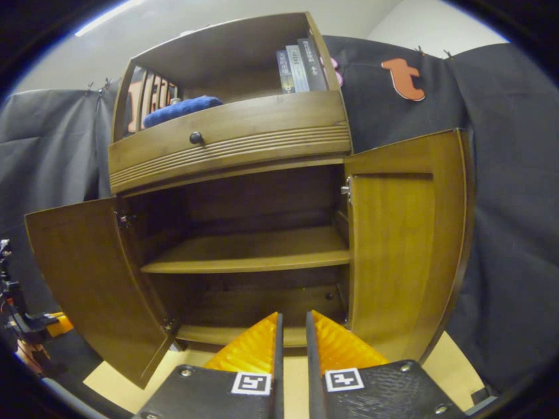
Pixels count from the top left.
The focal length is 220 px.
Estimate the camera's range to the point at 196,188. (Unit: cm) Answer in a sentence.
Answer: The estimated depth of the point at 196,188 from the camera is 71.9 cm.
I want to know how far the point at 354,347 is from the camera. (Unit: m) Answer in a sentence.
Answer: The z-distance from the camera to the point at 354,347 is 0.082 m.
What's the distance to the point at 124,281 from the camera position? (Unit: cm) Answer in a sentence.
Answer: The z-distance from the camera to the point at 124,281 is 38.8 cm.
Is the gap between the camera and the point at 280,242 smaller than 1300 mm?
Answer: Yes
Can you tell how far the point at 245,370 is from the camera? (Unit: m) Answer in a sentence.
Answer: The camera sees the point at 245,370 at a depth of 0.069 m.
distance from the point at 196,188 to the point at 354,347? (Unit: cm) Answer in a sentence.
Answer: The distance of the point at 196,188 from the point at 354,347 is about 74.2 cm.
